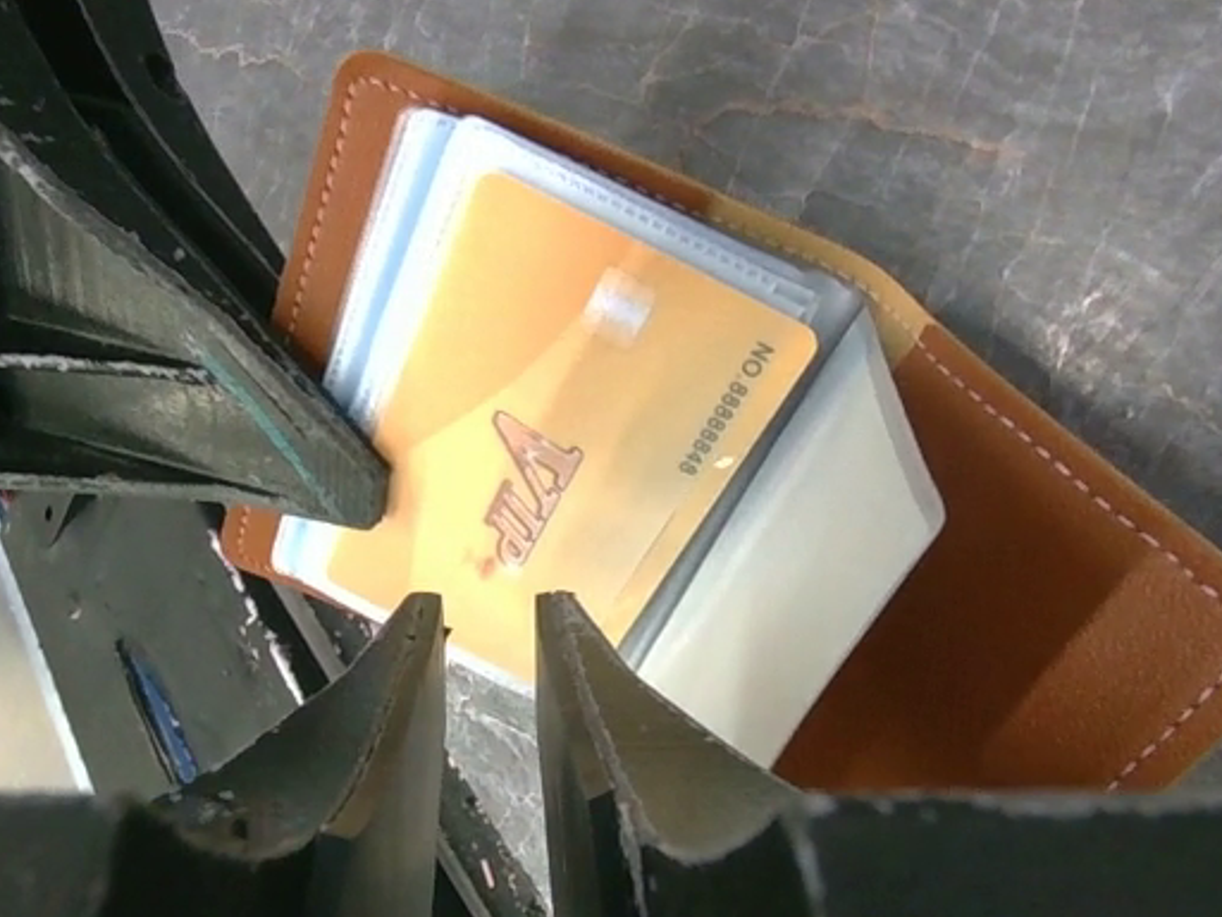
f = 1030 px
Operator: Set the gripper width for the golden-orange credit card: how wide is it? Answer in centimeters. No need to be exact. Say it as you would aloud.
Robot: Five centimetres.
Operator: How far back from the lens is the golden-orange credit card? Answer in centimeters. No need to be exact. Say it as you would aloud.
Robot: Sixteen centimetres.
